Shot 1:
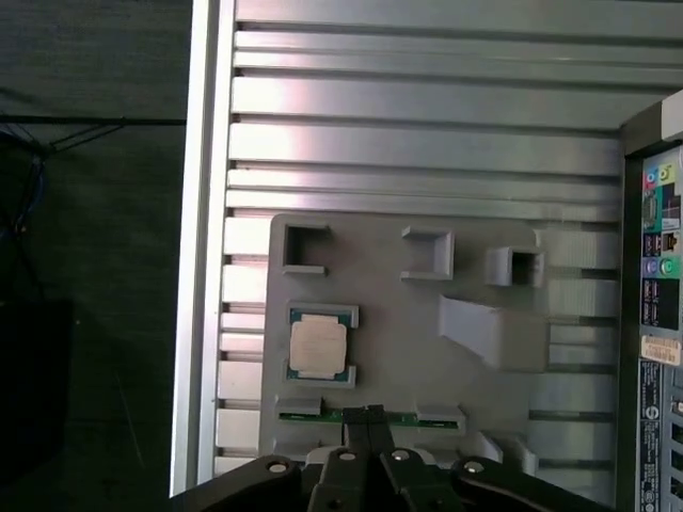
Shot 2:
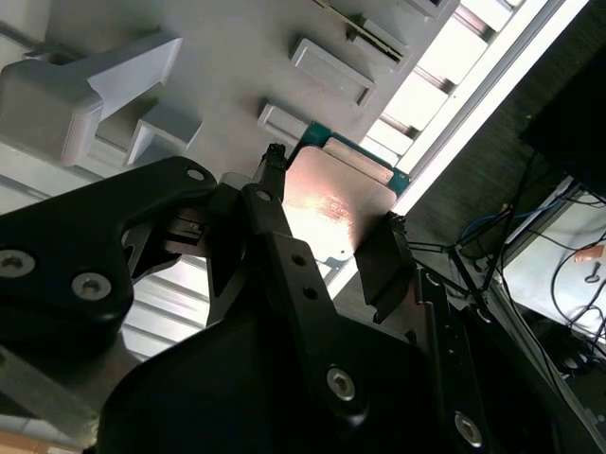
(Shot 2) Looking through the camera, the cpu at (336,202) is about 6 in away.
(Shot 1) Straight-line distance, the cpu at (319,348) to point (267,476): 9 in.
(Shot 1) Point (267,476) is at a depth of 4 in.
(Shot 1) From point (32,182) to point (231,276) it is 42 in.
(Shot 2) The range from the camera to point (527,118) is 45 in.
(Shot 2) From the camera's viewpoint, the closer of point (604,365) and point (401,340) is point (401,340).
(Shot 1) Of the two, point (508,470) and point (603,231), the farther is point (603,231).
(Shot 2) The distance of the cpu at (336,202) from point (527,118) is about 49 in.
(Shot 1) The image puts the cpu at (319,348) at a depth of 13 in.
